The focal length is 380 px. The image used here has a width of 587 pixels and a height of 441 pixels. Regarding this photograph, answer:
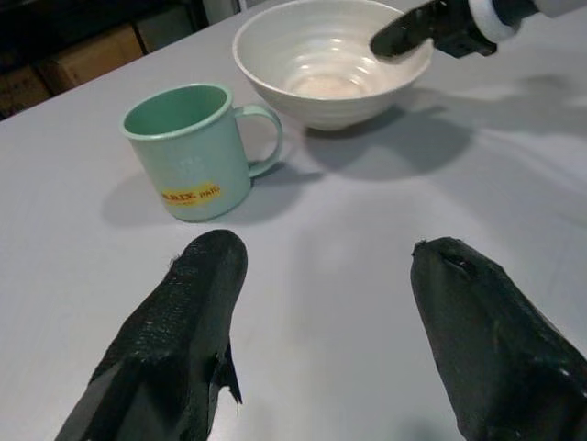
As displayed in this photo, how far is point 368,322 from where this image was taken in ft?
0.677

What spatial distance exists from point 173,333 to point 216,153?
211 mm

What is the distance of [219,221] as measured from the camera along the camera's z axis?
28.7 cm

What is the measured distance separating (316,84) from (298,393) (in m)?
0.283

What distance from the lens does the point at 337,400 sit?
7.10 inches

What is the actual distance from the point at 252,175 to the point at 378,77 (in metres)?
0.153

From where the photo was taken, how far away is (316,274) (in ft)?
0.776

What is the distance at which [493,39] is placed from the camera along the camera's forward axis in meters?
0.255

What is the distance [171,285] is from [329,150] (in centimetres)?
27.9

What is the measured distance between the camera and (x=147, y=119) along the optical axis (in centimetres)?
28.5

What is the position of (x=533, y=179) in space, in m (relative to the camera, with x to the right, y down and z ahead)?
(0.173, -0.031, 0.268)

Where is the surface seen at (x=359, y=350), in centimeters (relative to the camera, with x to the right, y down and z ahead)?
(3.3, 6.8, 19.6)

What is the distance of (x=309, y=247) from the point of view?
25.4 centimetres

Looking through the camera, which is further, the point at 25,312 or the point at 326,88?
the point at 326,88

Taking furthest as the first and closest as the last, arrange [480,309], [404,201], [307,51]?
[307,51] > [404,201] > [480,309]

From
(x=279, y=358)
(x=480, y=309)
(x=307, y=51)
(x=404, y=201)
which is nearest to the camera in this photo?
(x=480, y=309)

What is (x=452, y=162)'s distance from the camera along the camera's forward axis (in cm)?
29.5

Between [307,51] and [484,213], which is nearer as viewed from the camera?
[484,213]

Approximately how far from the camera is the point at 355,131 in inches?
13.60

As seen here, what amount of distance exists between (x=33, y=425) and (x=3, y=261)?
15.6 cm

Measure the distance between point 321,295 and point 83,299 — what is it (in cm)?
16.3

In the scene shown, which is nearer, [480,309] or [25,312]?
[480,309]

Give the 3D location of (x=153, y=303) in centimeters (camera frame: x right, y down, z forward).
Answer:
(-2.5, 1.4, 6.6)
